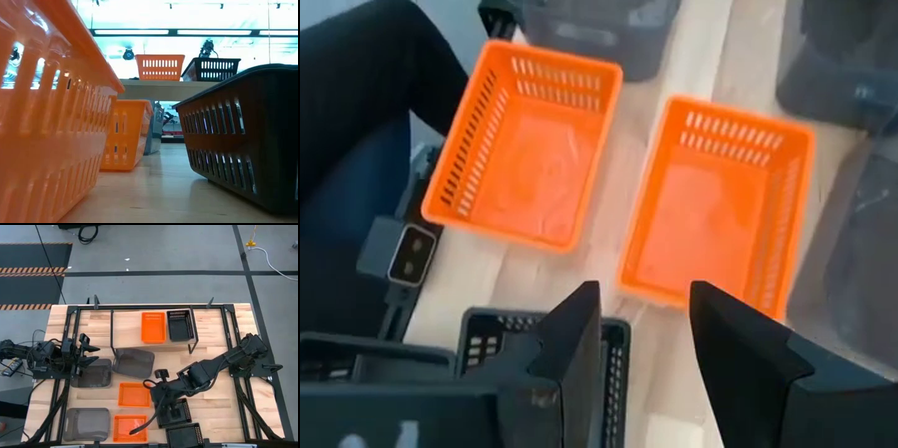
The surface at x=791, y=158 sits 31.8 centimetres from the camera.
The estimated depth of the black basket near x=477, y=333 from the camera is 28.1 centimetres.
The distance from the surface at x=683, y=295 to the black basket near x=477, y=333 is 14.8 centimetres.
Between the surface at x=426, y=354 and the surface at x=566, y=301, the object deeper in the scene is the surface at x=426, y=354.
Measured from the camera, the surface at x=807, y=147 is 29.5 centimetres away.
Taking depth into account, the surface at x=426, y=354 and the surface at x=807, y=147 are 31.9 centimetres apart.
